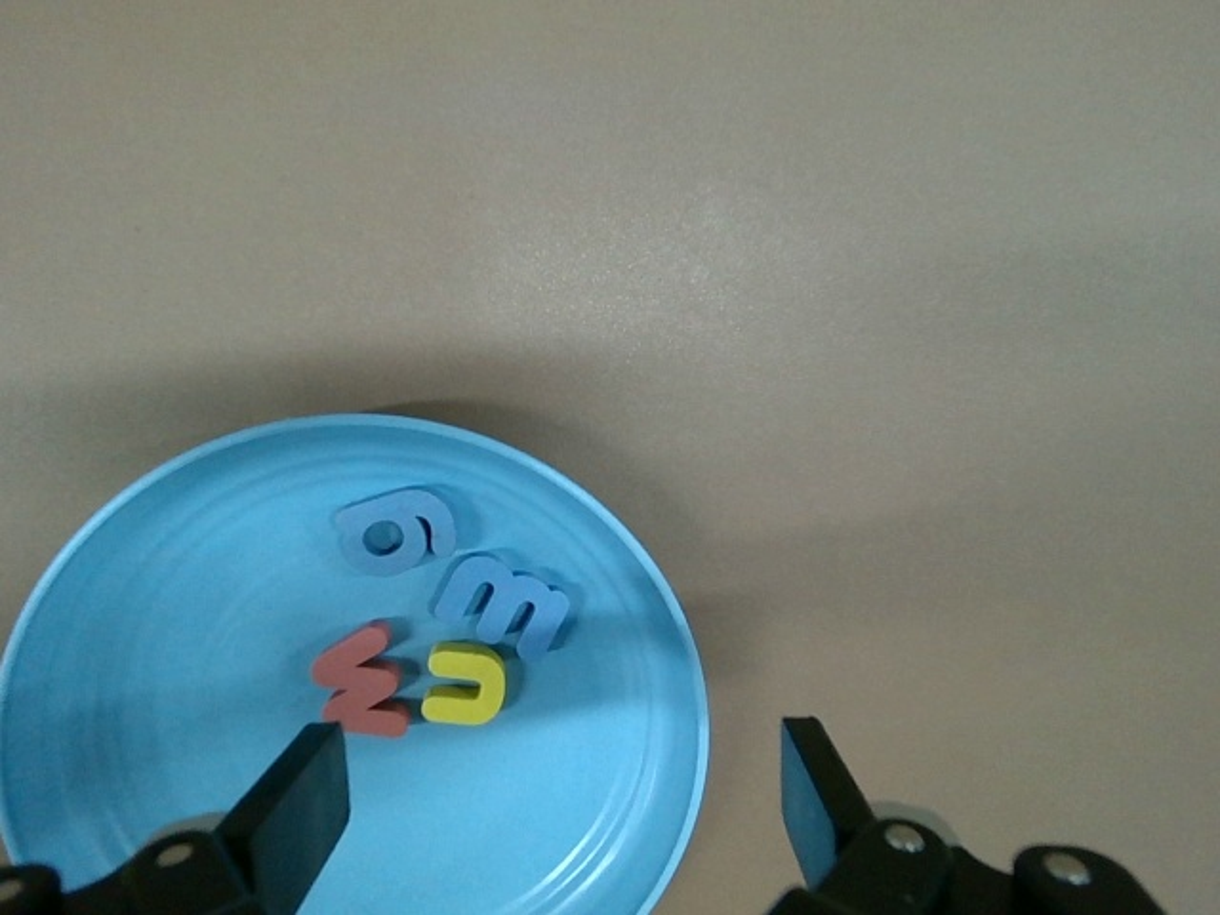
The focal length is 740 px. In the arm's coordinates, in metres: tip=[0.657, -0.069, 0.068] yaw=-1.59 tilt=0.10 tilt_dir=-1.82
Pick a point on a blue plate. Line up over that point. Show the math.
Blue plate: at (172, 633)
Where the gripper would land: (557, 631)
Error right in the image ≈ -0.113 m
Error up in the image ≈ 0.003 m
Image right, in the arm's axes = (cos(yaw), sin(yaw)) = (cos(-1.59), sin(-1.59)) = (-0.019, -1.000)
Image up, in the arm's axes = (-sin(yaw), cos(yaw)) = (1.000, -0.019)
Move = error right * image right + error up * image up = -0.113 * (-0.019, -1.000) + 0.003 * (1.000, -0.019) = (0.005, 0.113) m
New position = tip + move = (0.657, -0.069) + (0.005, 0.113) = (0.662, 0.044) m
Length of the move = sqrt(0.005^2 + 0.113^2) = 0.113 m
Lined up already (within 0.02 m)? 0.113 >= 0.02, so no
